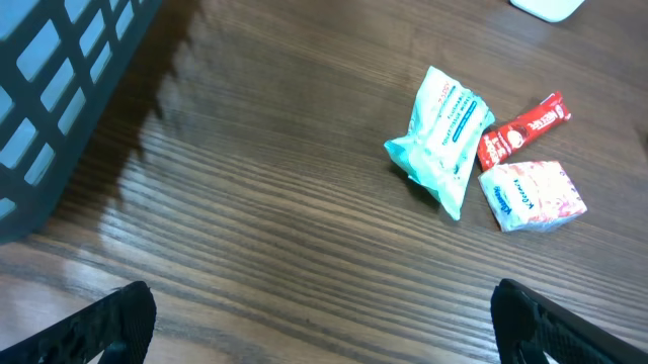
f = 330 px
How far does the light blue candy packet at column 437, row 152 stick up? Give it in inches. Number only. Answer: 1.4
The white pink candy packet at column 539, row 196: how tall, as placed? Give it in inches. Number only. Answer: 1.3
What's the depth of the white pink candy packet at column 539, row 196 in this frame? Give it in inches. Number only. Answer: 10.6
